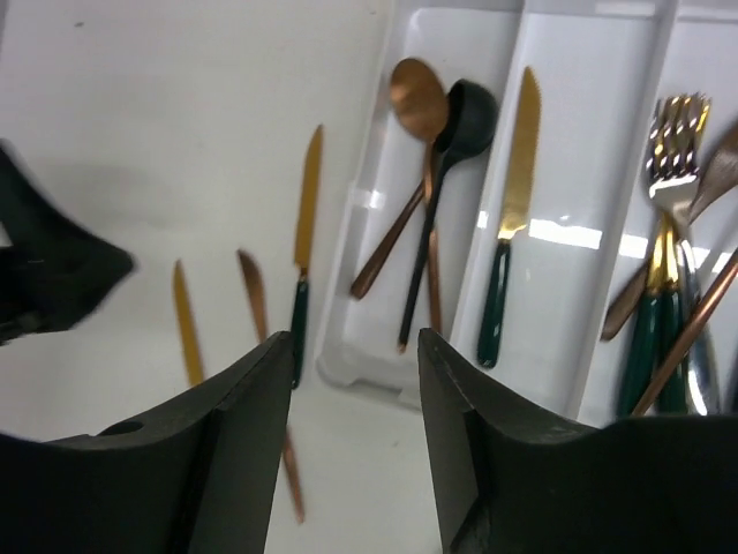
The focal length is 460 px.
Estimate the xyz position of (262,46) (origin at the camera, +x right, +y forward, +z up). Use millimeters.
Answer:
(-84, 350, 181)

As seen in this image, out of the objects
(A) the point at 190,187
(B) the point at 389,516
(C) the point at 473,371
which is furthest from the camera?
(A) the point at 190,187

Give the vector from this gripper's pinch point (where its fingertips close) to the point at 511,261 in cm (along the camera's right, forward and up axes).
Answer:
(9.6, 14.6, 3.1)

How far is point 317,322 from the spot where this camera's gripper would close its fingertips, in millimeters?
192

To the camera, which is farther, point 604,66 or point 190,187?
point 190,187

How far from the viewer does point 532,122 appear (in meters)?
0.290

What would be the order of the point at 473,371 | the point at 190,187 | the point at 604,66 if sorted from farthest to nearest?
the point at 190,187 > the point at 604,66 > the point at 473,371

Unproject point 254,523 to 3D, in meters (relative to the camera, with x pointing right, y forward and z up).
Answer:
(-0.025, 0.098, -0.053)

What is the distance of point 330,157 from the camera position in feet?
1.098

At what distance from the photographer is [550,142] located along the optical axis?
28.9 cm

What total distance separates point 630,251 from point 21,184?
1.102 feet

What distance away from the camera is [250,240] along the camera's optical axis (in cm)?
35.4

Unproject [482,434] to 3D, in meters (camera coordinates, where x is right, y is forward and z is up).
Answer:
(0.017, 0.067, -0.023)

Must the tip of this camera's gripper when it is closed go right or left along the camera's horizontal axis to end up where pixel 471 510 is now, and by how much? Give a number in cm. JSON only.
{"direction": "right", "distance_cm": 2.1}

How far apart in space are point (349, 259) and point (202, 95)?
0.190 metres

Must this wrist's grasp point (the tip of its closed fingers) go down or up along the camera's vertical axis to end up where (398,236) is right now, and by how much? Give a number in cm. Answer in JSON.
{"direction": "up", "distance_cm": 5.0}

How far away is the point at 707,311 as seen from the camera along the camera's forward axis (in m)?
0.250

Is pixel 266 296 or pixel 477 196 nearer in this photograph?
pixel 477 196

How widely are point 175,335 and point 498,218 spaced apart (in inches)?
10.64

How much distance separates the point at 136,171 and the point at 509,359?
0.335 meters

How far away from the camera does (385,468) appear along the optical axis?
32.5cm

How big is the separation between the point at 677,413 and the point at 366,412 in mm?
194

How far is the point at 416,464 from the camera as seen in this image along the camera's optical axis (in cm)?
31.9

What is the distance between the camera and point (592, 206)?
0.282 meters

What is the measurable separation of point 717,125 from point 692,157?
26mm

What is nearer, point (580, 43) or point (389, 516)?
point (580, 43)

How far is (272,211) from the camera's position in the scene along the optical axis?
34.9 centimetres
